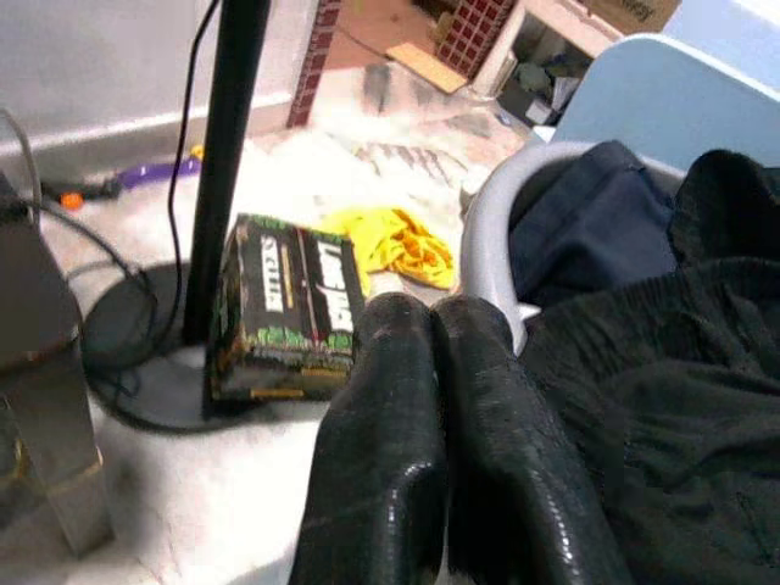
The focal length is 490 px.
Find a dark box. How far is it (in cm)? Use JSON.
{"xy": [288, 310], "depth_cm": 70.6}
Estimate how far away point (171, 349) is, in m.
0.755
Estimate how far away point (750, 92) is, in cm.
34.3
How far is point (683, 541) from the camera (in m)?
0.091
